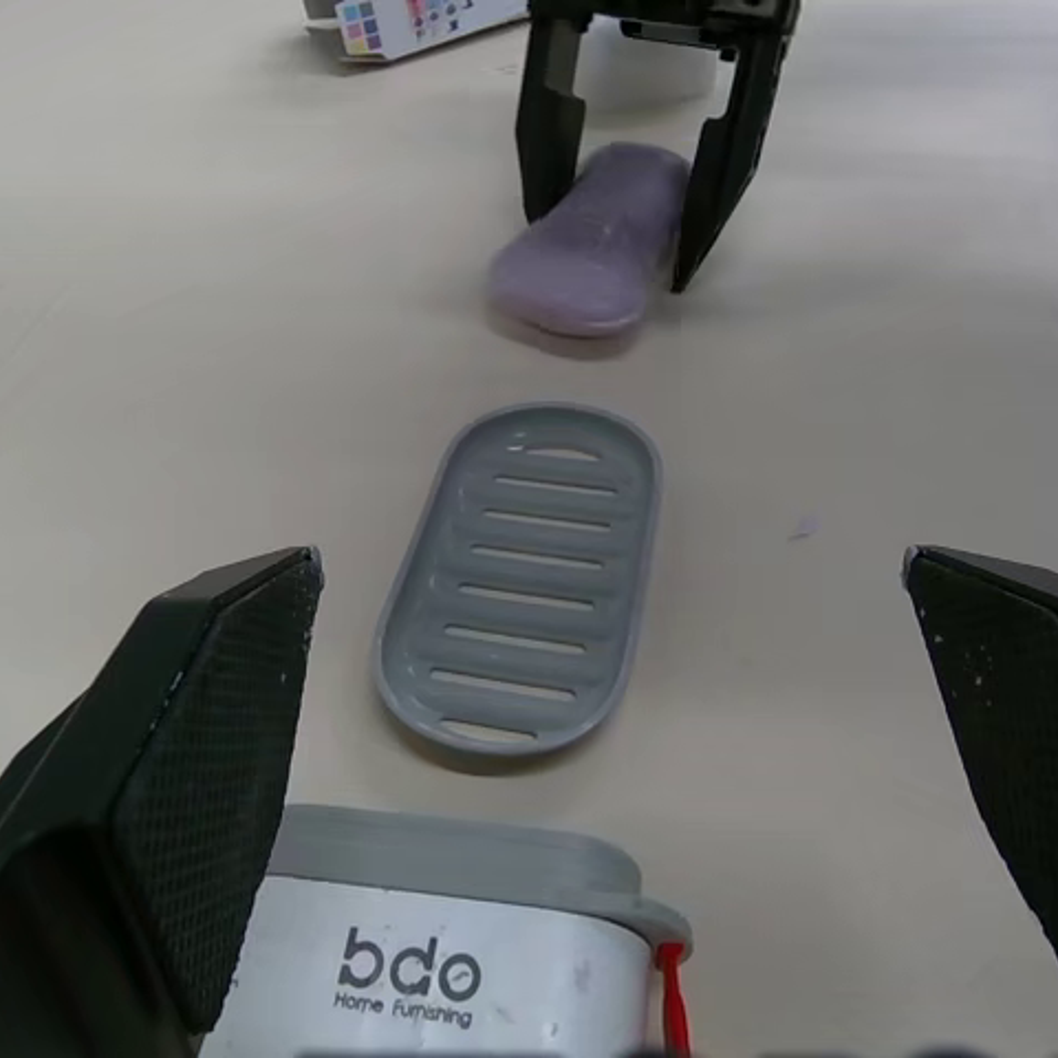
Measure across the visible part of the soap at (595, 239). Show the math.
Actual span ≈ 4.5 cm
Opposite edges: (557, 203), (655, 296)
Span in pixels = sqrt((655 - 557)^2 + (296 - 203)^2) = 135 px
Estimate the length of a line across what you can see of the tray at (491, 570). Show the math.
Actual span ≈ 5.7 cm
Opposite edges: (409, 550), (642, 608)
Span in pixels = sqrt((642 - 409)^2 + (608 - 550)^2) = 240 px
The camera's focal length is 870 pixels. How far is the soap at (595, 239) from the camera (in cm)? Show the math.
Distance = focal length * actual span / span in pixels = 870 * 4.5 / 135 = 29.0 cm
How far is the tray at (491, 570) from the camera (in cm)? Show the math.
Distance = focal length * actual span / span in pixels = 870 * 5.7 / 240 = 20.7 cm
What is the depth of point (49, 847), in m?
0.056
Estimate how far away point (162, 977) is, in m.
0.064
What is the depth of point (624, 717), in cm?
18.3
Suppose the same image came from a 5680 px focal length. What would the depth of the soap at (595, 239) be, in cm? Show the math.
Distance = focal length * actual span / span in pixels = 5680 * 4.5 / 135 = 189.3 cm
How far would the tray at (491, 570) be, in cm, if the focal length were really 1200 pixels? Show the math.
Distance = focal length * actual span / span in pixels = 1200 * 5.7 / 240 = 28.5 cm
